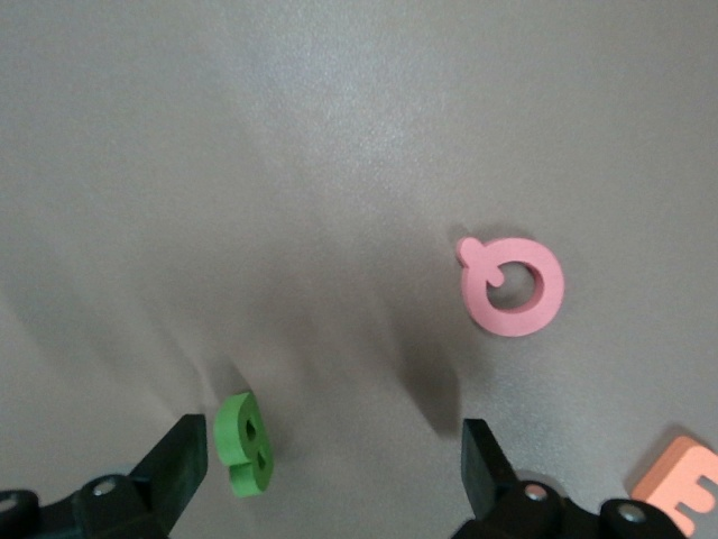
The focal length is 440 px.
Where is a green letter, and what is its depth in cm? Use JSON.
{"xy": [247, 442], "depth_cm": 14.5}
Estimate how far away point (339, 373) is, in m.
0.158
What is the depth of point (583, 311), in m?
0.153
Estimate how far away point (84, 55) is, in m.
0.147
